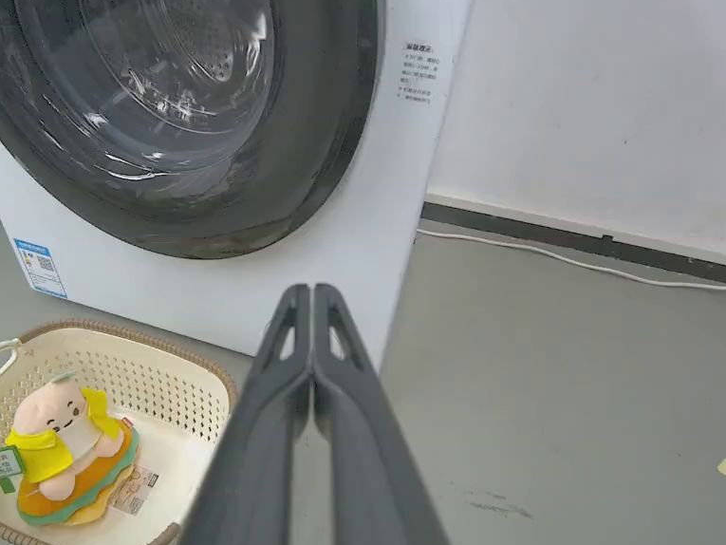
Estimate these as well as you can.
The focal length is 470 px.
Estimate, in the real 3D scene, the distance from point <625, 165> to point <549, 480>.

approximately 0.612 m

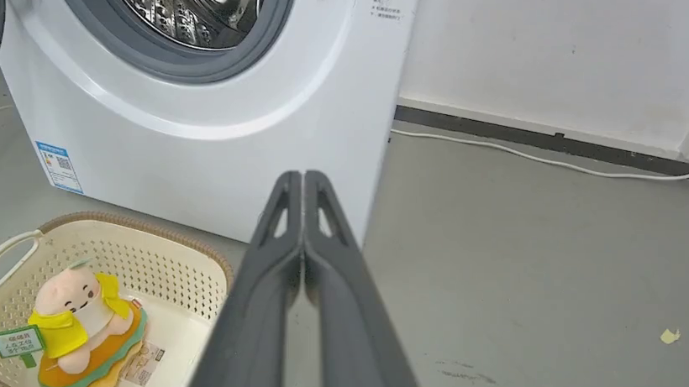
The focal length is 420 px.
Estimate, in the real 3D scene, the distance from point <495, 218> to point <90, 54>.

approximately 0.785 m

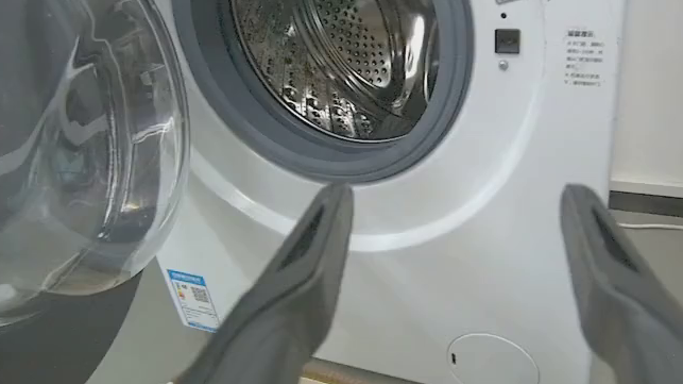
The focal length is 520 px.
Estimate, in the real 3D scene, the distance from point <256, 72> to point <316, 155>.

approximately 0.141 m

